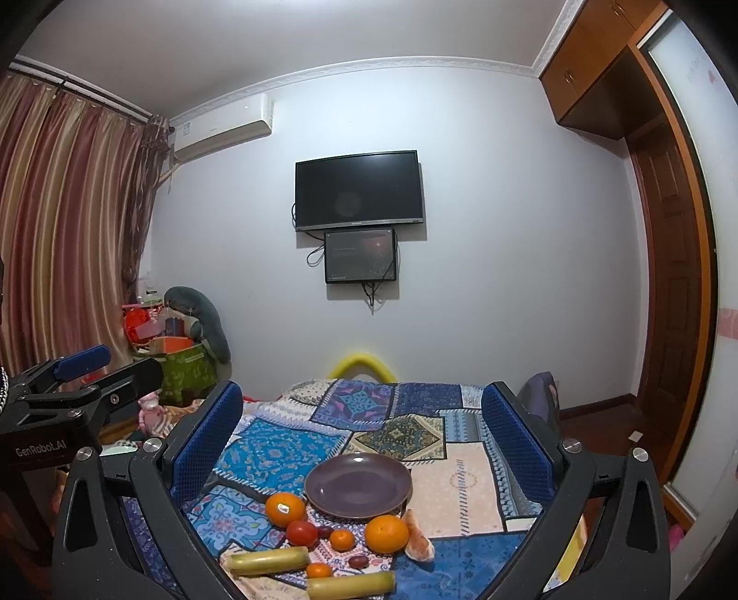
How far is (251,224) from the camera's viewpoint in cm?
168.5

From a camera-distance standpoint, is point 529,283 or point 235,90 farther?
point 235,90

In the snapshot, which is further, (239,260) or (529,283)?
(239,260)

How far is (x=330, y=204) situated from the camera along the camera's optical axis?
152.7 centimetres

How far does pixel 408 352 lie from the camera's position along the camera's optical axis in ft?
5.24

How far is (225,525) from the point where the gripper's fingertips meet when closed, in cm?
41.7

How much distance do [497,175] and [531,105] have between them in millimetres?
706

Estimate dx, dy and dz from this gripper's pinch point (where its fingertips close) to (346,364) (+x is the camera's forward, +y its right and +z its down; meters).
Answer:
(1.501, -0.083, 0.301)

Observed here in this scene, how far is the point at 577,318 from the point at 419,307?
104.9 cm

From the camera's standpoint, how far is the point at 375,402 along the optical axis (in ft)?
2.72

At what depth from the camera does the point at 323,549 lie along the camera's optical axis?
0.30 metres

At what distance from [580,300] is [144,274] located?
3.10 metres

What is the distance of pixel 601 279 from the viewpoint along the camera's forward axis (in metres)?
1.36

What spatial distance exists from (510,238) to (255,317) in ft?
5.31

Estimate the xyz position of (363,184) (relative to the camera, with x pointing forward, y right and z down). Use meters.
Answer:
(1.494, 0.014, -0.678)

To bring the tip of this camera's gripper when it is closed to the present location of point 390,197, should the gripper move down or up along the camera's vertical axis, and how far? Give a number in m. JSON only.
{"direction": "up", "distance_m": 0.627}

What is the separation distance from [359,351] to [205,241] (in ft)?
4.23

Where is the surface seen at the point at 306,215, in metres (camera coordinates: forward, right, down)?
(1.552, -0.306, -0.516)

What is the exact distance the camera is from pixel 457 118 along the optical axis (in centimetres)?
143.5

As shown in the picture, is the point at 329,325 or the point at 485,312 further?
the point at 329,325

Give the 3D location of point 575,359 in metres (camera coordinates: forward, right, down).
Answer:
(1.432, 1.385, 0.343)

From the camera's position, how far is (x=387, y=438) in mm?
633

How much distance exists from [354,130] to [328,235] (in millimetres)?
719

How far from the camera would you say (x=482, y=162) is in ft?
4.73

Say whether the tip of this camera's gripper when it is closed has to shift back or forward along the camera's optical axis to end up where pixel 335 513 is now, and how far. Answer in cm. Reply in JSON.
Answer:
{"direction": "forward", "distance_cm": 23.6}
